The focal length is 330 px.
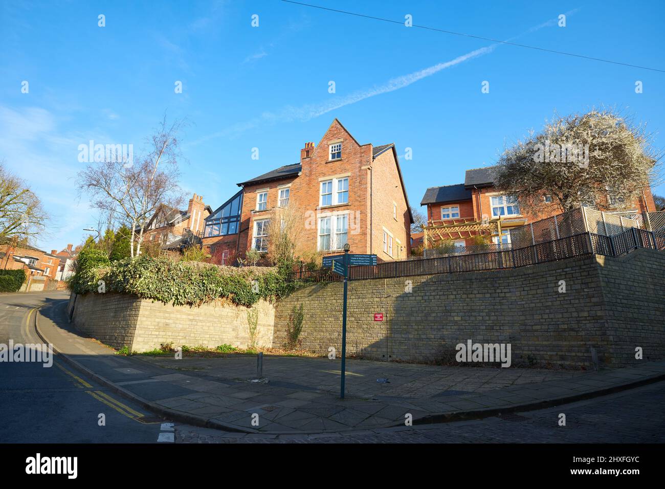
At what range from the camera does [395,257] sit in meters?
27.5

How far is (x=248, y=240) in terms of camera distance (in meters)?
27.0

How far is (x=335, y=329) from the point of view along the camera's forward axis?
1783cm

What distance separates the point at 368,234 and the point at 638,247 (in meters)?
13.6

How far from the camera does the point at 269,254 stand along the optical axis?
76.5 ft

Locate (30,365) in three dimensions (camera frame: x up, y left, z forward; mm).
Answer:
(-4095, 10164, 11031)

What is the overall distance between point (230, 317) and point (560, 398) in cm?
1533

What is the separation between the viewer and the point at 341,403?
759cm

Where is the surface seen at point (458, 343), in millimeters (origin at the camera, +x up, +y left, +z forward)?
(-4199, -5349, 13883)

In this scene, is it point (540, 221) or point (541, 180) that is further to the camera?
point (541, 180)

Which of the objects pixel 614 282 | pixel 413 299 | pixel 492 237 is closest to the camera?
pixel 614 282

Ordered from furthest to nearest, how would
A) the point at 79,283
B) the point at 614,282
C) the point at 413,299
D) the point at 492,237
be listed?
the point at 492,237
the point at 79,283
the point at 413,299
the point at 614,282

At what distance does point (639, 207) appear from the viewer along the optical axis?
81.2 feet

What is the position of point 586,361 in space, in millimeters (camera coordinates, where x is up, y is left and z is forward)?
(-3890, -8432, 10844)

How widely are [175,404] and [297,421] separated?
3066 millimetres

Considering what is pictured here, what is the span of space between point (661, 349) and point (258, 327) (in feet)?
58.3

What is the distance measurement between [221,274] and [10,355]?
29.0 feet

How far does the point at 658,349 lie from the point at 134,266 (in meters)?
21.3

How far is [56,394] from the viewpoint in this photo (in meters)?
7.95

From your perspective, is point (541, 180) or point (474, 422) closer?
point (474, 422)

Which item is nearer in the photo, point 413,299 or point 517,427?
point 517,427

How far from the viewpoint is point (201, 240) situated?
33.3m

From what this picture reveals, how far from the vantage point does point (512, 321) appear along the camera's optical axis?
42.4 ft
